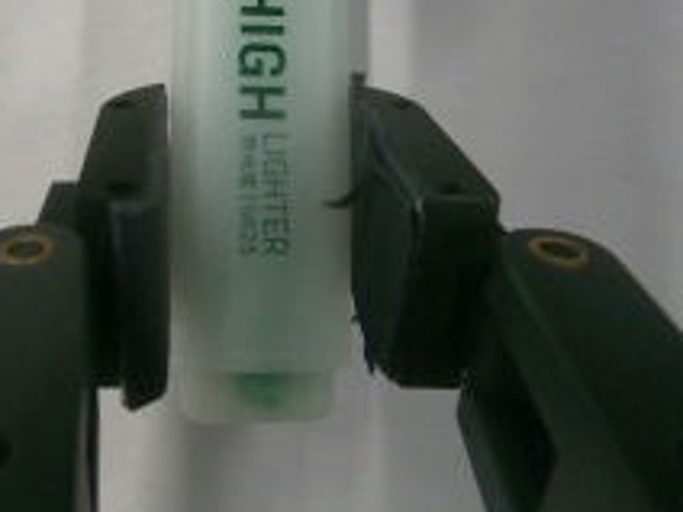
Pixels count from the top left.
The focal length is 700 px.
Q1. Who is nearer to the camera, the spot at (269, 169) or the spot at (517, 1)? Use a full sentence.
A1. Of the spot at (269, 169) and the spot at (517, 1), the camera is closer to the spot at (269, 169).

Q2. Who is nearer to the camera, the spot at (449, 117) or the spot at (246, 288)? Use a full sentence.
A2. Of the spot at (449, 117) and the spot at (246, 288), the camera is closer to the spot at (246, 288).

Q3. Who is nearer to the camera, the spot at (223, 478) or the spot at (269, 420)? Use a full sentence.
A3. Of the spot at (223, 478) and the spot at (269, 420), the camera is closer to the spot at (269, 420).

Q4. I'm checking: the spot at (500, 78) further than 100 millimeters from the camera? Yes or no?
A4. yes

